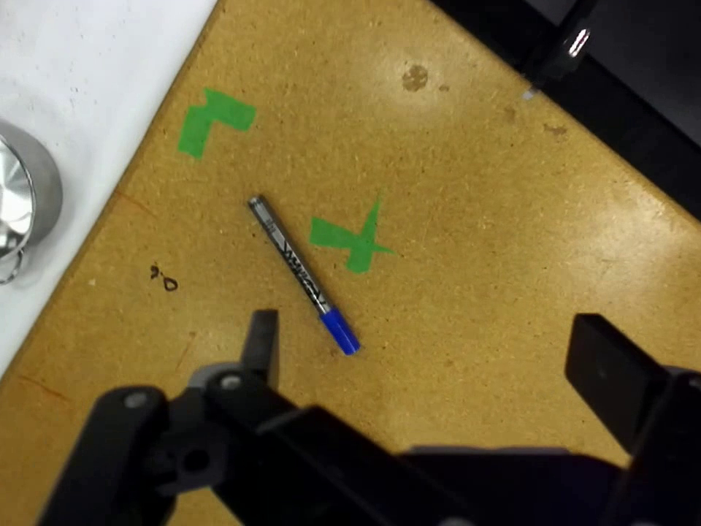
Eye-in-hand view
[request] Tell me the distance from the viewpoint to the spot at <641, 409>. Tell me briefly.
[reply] 12.9cm.
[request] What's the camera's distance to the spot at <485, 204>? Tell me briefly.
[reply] Maybe 45.4cm.
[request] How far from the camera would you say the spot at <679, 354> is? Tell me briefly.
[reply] Estimated at 49.2cm.
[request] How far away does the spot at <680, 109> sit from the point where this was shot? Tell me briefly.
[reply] Roughly 43.4cm.
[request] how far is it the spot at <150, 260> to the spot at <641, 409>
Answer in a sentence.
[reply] I get 42.3cm.
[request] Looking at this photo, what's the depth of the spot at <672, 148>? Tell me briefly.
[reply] Maybe 45.6cm.
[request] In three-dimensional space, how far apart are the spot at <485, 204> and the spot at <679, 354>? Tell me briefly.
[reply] Best guess: 22.6cm.
